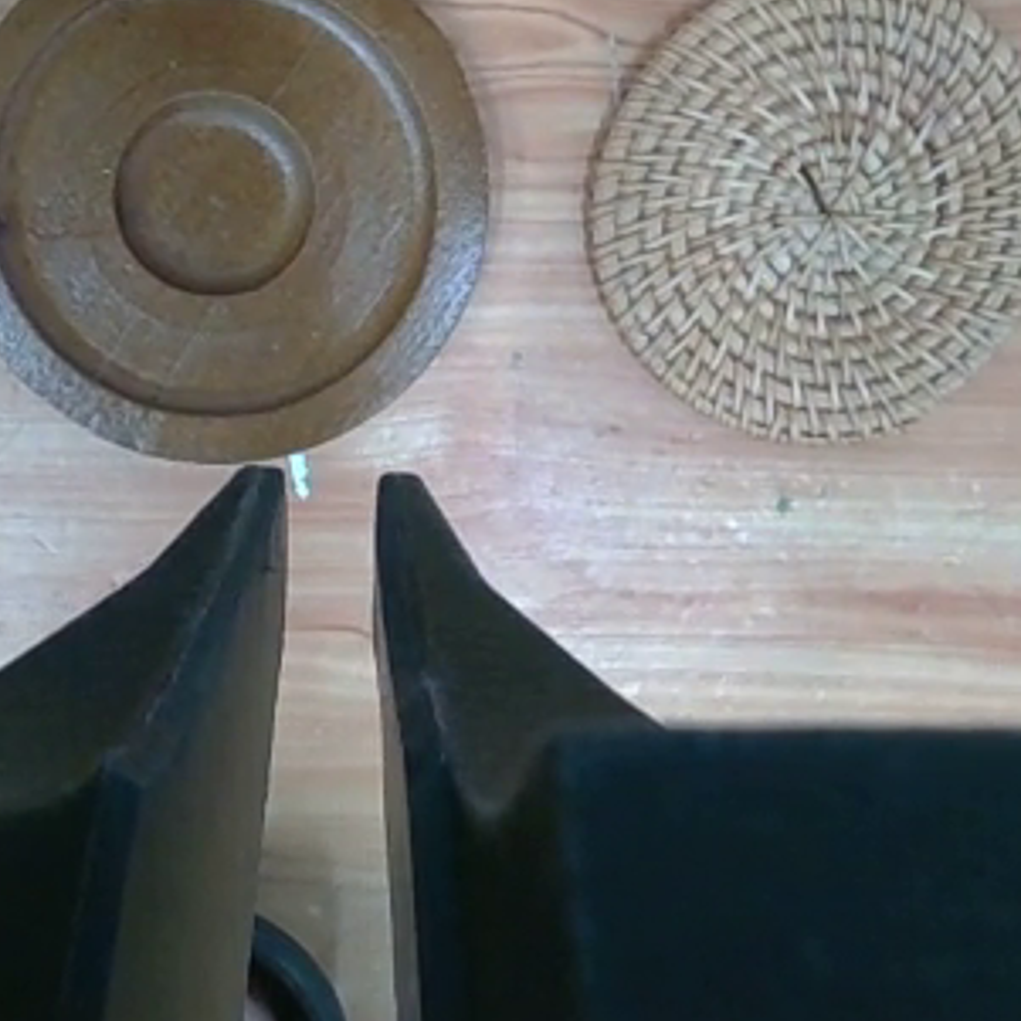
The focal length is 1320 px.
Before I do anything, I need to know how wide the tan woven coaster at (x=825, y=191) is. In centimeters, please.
Approximately 9.9 cm.
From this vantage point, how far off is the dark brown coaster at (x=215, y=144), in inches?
Approximately 10.6 in.
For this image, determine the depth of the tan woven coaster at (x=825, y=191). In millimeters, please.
Approximately 273 mm.
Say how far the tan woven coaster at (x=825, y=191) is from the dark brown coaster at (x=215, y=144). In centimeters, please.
Approximately 12.6 cm.
